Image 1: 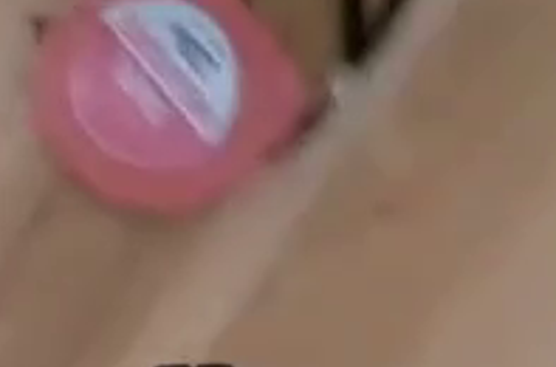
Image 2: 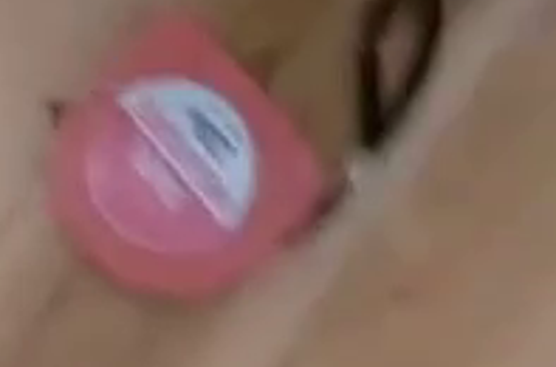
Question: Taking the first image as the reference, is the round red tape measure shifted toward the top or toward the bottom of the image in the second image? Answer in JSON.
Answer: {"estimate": "toward the bottom"}

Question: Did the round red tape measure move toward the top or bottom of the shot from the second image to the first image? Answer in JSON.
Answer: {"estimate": "top"}

